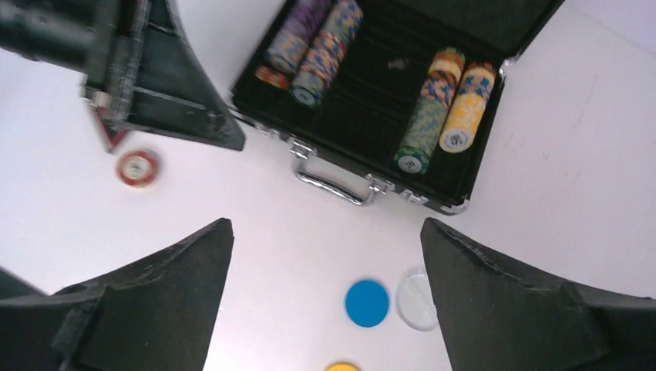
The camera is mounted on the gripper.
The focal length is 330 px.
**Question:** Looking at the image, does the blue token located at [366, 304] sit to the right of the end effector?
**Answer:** Yes

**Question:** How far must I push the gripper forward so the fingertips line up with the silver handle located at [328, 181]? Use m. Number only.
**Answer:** 0.174

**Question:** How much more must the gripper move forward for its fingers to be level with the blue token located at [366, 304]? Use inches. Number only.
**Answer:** 1.9

